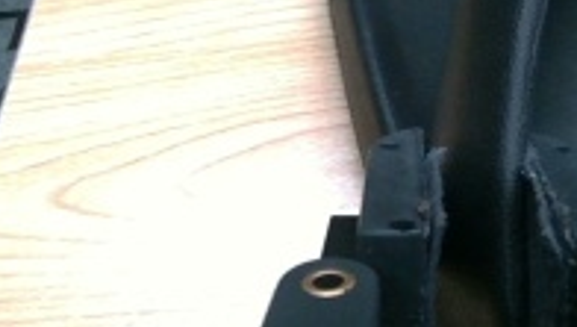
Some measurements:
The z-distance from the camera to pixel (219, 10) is 7.5 inches.
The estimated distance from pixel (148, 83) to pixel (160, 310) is 2.5 inches.
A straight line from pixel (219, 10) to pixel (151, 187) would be 2.4 inches long.
